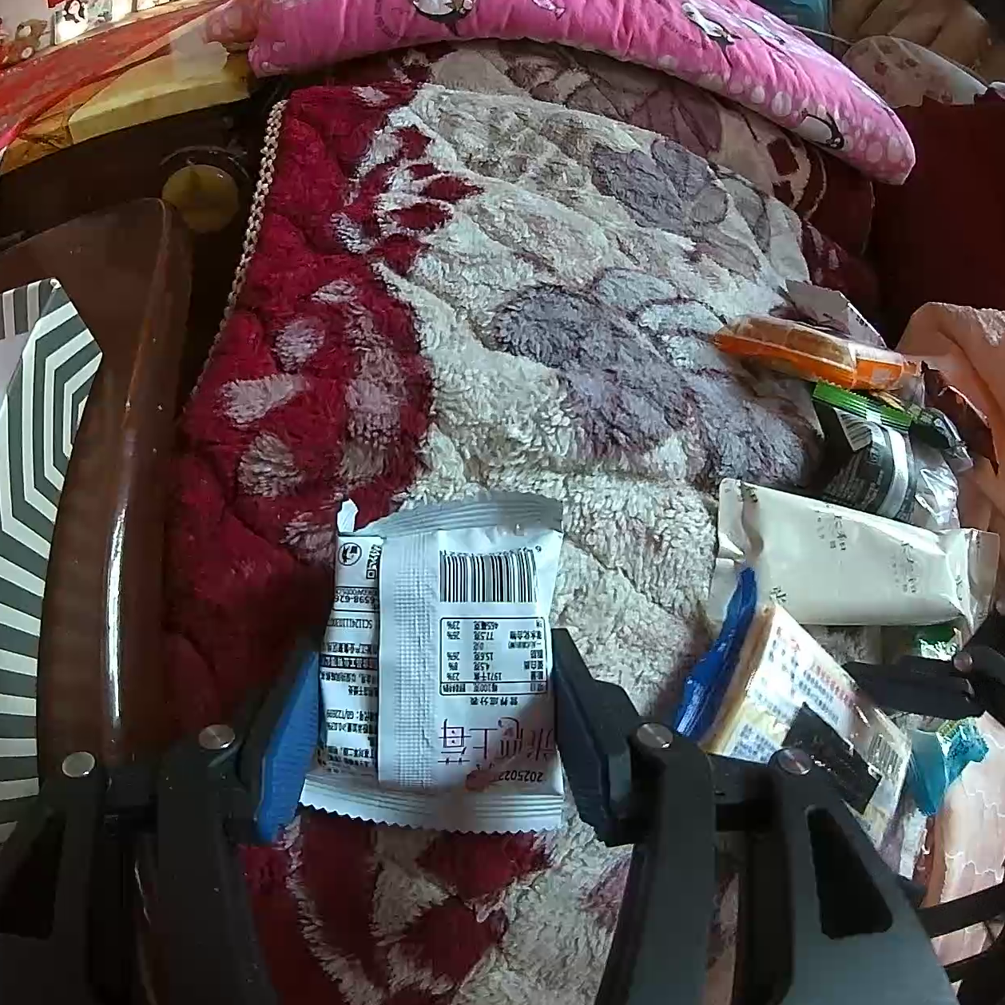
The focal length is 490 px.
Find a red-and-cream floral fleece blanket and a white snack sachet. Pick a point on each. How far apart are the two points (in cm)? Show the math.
Red-and-cream floral fleece blanket: pixel (518, 311), depth ~ 16.9 cm
White snack sachet: pixel (438, 661), depth ~ 10.2 cm
Offset across the image ~ 11.0 cm
Depth offset = 16.9 - 10.2 = 6.7 cm
Straight-line distance = sqrt(offset across the image**2 + depth offset**2) = sqrt(11.0**2 + 6.7**2) = 12.9 cm
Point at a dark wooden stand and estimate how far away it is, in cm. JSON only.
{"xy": [117, 421], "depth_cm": 13.1}
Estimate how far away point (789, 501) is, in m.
0.135
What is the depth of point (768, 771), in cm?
6.2
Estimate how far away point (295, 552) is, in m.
0.135
